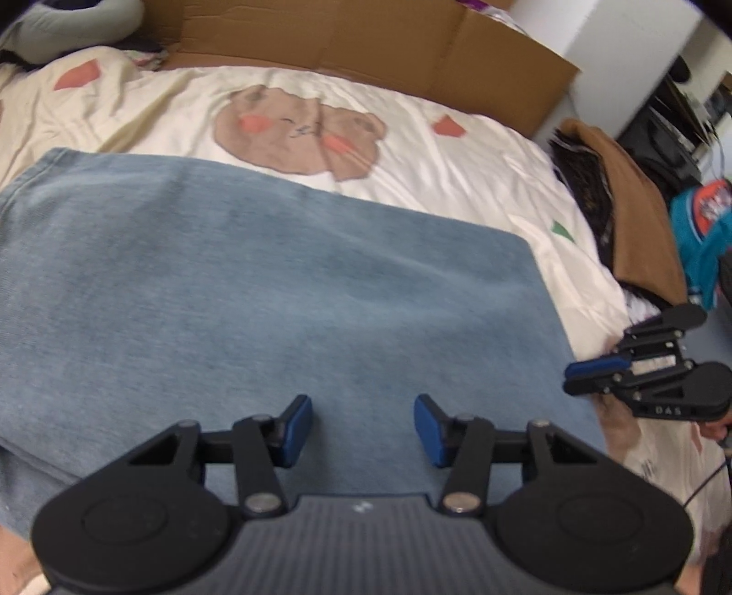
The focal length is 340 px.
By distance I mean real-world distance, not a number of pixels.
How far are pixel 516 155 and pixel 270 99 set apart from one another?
15.10 inches

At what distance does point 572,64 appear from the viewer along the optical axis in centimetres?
37.4

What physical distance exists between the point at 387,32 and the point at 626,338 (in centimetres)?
58.7

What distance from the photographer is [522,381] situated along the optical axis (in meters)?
0.209

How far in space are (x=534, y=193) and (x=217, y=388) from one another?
45.5 cm

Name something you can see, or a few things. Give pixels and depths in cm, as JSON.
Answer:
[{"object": "bear-print bedspread", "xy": [458, 160], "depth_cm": 38.3}, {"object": "folded blue denim garment", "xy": [275, 298], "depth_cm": 19.0}]

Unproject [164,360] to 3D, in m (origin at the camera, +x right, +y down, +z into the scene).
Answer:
(-0.103, 0.022, 0.151)

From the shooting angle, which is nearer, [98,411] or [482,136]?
[98,411]

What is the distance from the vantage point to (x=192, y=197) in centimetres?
19.1

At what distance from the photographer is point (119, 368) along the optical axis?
136 millimetres

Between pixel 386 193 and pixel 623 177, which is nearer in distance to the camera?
pixel 386 193

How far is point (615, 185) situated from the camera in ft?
1.174

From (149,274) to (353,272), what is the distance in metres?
0.127

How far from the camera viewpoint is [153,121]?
267mm

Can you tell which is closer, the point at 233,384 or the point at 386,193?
the point at 233,384

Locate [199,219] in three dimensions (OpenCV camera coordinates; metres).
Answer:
(-0.105, -0.062, 0.189)

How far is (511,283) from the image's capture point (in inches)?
9.92

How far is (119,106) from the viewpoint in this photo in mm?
258
